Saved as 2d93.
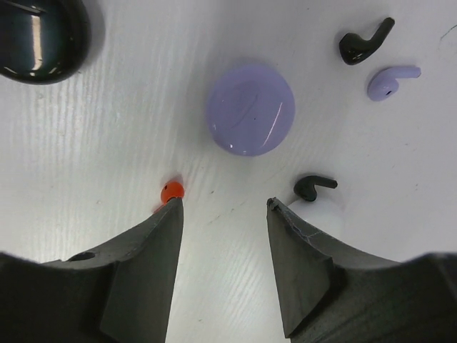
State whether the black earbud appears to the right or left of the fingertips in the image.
right
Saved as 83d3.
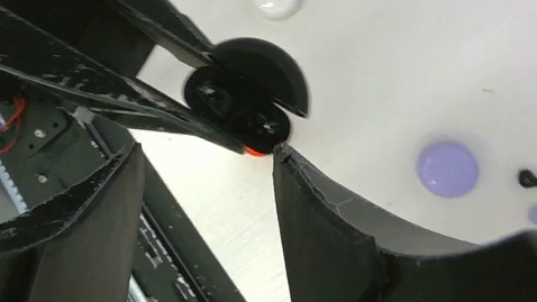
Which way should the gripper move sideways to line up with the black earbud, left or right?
right
